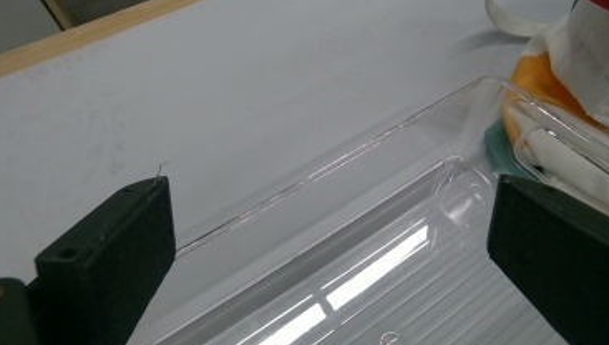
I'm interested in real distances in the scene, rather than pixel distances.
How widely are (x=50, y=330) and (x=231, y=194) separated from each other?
0.655 ft

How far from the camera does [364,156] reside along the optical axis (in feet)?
0.901

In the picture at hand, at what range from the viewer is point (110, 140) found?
294 mm

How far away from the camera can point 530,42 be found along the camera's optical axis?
1.051 feet

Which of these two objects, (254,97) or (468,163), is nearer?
(468,163)

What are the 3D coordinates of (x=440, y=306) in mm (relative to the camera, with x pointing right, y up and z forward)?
(79, -78, 211)

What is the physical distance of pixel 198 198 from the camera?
0.259m

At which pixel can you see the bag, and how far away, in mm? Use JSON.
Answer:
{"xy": [594, 63], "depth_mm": 209}

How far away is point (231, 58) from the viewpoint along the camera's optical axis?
0.346 meters

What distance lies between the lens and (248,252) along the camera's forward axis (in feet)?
0.767

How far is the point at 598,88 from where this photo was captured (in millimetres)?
210

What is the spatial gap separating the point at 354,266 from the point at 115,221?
177 millimetres

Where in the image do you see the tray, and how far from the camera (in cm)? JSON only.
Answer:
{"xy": [405, 246], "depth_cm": 23.3}

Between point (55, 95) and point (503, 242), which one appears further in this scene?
point (55, 95)

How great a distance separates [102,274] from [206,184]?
0.672 feet

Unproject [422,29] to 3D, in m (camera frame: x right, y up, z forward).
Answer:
(0.117, 0.143, 0.360)

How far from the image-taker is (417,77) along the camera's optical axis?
32.2cm

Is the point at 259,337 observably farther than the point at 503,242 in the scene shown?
Yes

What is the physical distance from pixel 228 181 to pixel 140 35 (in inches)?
8.72
